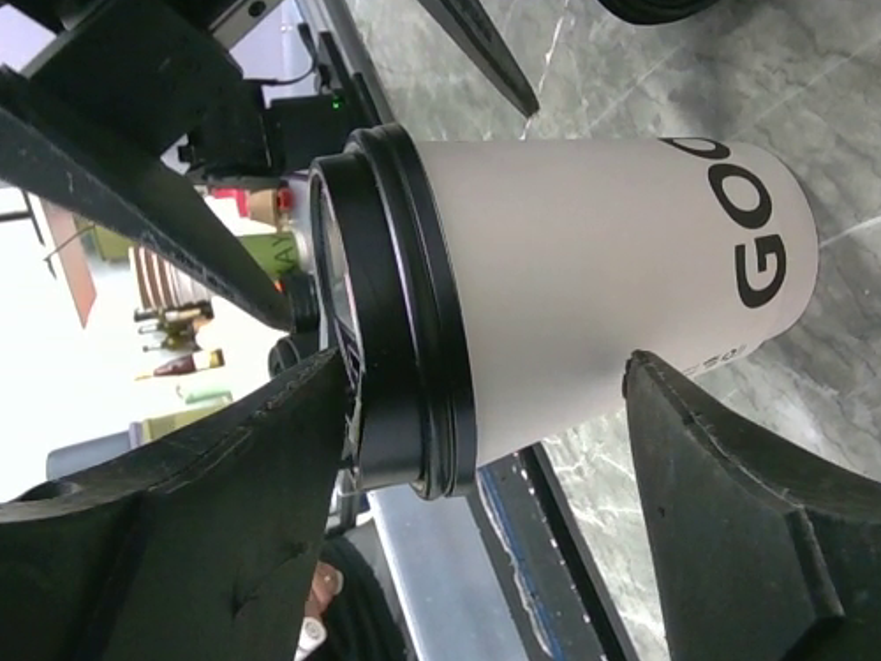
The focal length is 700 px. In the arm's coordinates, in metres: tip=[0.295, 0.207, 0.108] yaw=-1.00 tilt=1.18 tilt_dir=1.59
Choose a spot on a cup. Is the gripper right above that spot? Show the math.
Cup: at (494, 275)
Going straight down, the gripper lands at: (760, 302)
Offset right in the image ≈ 0.007 m, ignoring height (the point only appears left of the landing spot because of the viewpoint)
Offset up in the image ≈ 0.023 m
Image right, in the arm's axes = (cos(yaw), sin(yaw)) = (cos(-1.00), sin(-1.00)) = (0.540, -0.841)
Image up, in the arm's axes = (-sin(yaw), cos(yaw)) = (0.841, 0.540)
Move = offset right × image right + offset up × image up = 0.007 × (0.540, -0.841) + 0.023 × (0.841, 0.540) = (0.023, 0.007) m
Goal = tip + move = (0.295, 0.207) + (0.023, 0.007) = (0.318, 0.214) m
Length of the move = √(0.023² + 0.007²) = 0.024 m
Lined up (within 0.02 m)? 0.024 ≥ 0.02, so no
